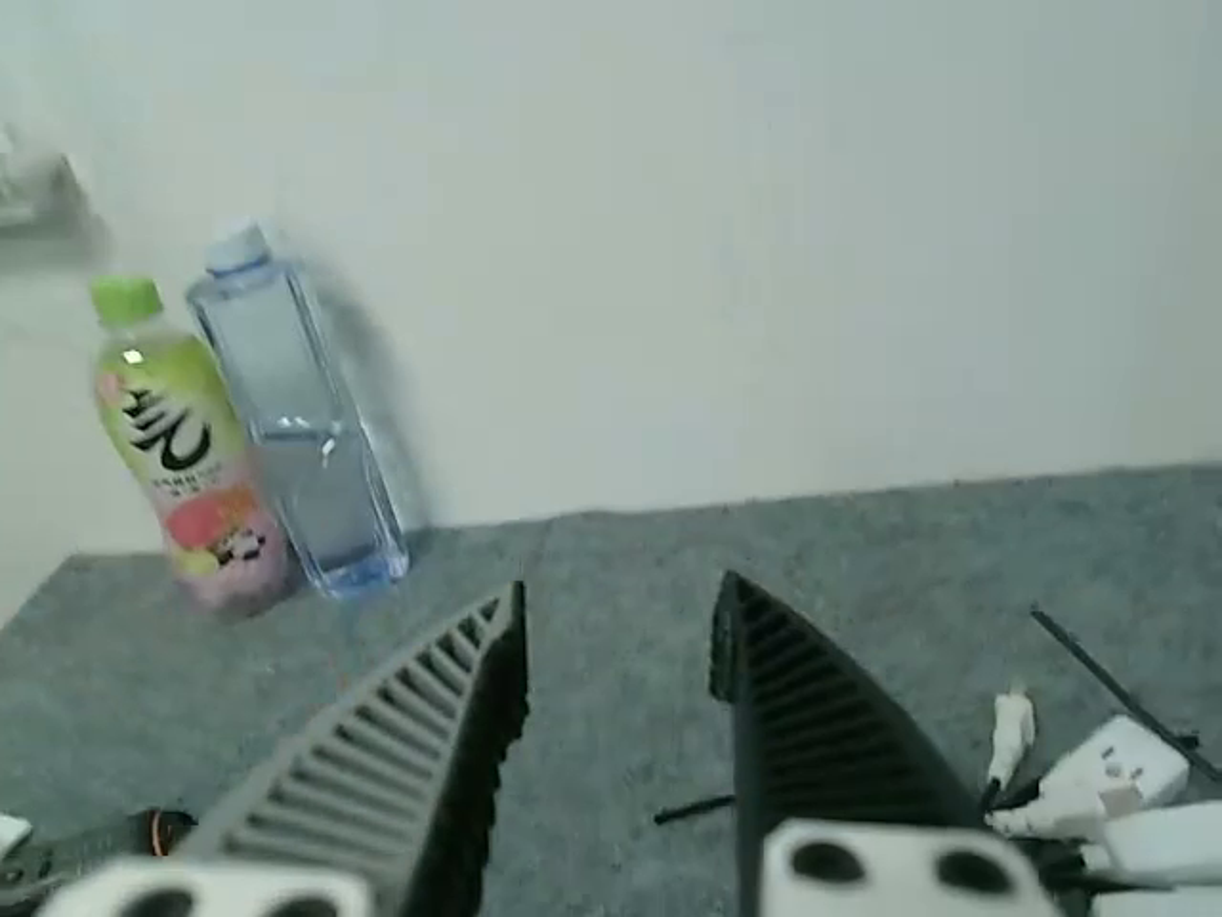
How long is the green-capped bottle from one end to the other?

20.7 cm

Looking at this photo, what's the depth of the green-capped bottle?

48.1 cm

